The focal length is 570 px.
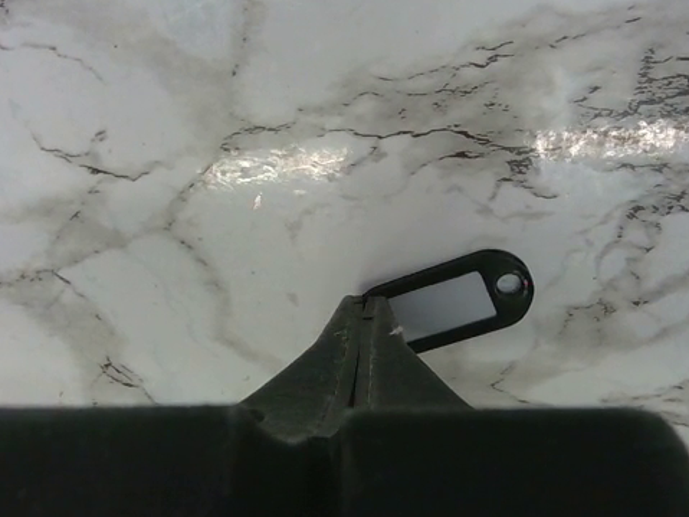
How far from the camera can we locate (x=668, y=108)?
117 mm

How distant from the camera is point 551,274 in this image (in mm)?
141

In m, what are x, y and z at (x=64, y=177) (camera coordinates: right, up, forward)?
(-0.074, 0.021, 0.154)

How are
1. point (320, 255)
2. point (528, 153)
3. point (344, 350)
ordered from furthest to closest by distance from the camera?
1. point (320, 255)
2. point (528, 153)
3. point (344, 350)

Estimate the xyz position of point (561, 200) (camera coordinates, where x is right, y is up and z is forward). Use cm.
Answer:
(5.2, 1.4, 13.2)

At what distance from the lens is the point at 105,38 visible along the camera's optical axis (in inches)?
5.25

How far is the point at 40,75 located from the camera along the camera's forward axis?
0.462 feet

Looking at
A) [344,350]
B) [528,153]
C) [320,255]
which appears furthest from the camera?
[320,255]

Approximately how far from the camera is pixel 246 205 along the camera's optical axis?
148mm

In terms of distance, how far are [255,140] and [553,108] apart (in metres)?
0.070

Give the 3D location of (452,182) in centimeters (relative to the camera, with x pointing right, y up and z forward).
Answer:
(2.6, 1.8, 13.5)

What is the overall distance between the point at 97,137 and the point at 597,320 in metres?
0.138

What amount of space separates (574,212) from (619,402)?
6.2 cm

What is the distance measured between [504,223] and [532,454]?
0.365ft

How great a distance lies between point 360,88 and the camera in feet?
0.421

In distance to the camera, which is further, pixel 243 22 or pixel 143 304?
pixel 143 304

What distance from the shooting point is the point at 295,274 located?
6.10 inches

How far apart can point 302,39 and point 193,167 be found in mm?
44

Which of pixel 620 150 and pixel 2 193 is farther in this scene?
pixel 2 193

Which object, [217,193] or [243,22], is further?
[217,193]

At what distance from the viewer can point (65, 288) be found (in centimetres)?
17.2

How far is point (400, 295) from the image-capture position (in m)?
0.151

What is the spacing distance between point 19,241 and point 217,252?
5.9cm
